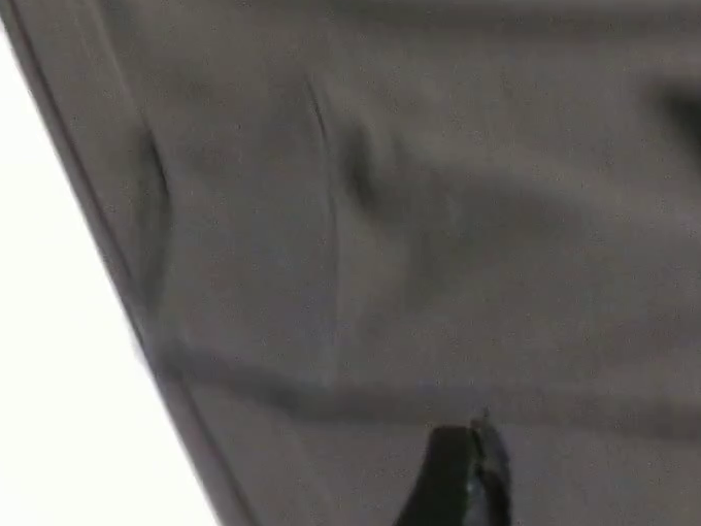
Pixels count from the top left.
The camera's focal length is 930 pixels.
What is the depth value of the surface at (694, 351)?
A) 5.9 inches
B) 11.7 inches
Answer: B) 11.7 inches
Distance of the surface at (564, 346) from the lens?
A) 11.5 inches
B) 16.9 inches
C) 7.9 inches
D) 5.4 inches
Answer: A) 11.5 inches
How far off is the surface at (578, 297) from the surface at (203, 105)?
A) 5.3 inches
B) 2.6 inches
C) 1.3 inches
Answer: A) 5.3 inches
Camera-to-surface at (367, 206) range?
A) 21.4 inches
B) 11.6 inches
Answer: B) 11.6 inches
